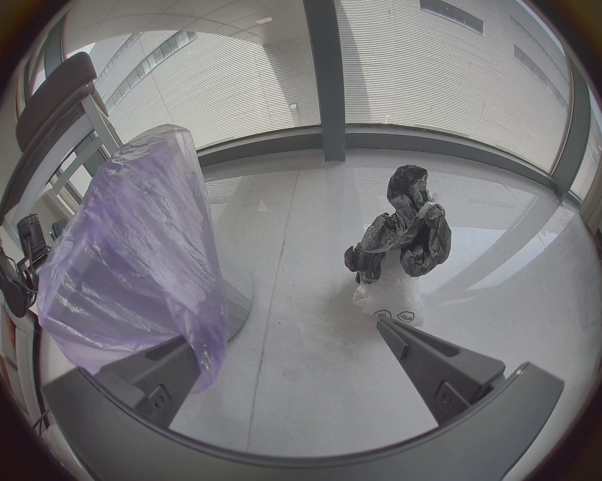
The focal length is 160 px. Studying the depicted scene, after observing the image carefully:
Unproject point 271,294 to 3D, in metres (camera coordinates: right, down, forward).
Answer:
(-0.049, 0.091, 0.265)

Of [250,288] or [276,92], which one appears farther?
[276,92]

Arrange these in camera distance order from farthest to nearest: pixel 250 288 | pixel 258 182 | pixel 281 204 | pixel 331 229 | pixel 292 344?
1. pixel 258 182
2. pixel 281 204
3. pixel 331 229
4. pixel 250 288
5. pixel 292 344

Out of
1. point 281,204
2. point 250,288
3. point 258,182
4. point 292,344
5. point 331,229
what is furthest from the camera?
point 258,182

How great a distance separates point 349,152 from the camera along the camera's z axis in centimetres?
49.4

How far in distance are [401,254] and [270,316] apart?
20.8 centimetres

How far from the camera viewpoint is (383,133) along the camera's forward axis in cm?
43.3

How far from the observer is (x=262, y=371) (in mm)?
193

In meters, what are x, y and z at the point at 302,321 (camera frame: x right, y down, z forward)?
(0.002, 0.122, 0.232)

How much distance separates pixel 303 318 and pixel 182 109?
870 millimetres

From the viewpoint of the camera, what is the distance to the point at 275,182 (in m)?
0.452

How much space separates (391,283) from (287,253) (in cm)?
19.1

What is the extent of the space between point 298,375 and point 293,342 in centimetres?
4.9

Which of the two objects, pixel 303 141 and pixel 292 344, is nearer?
pixel 292 344

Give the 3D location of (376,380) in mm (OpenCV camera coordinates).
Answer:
(100, 184, 162)

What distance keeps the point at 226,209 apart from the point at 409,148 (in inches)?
24.55

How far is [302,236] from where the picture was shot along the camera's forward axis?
1.063ft

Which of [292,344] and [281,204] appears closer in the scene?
[292,344]

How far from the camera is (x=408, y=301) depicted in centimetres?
16.5

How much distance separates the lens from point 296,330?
224mm

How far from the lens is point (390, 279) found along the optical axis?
171 mm

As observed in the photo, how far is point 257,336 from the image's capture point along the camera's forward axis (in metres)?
0.226

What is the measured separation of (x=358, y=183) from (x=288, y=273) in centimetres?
28.7
